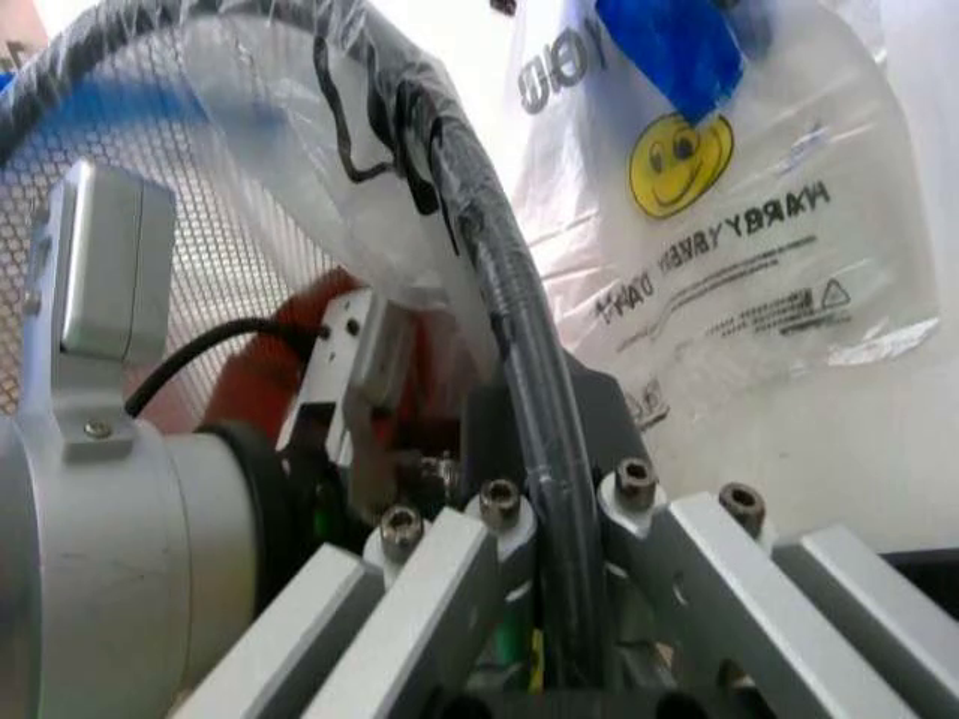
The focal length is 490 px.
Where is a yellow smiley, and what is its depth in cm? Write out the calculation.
Position in the image: (678, 161)
Endpoints: (637, 199), (720, 116)
Apparent size = √((720 − 637)² + (199 − 116)²) = 117 px
Physical size ≈ 9.1 cm
Depth = focal length × physical size / apparent size = 490 × 9.1 / 117 = 38.1 cm
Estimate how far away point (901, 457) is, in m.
0.39
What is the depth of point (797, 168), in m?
0.37
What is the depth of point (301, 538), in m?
0.17
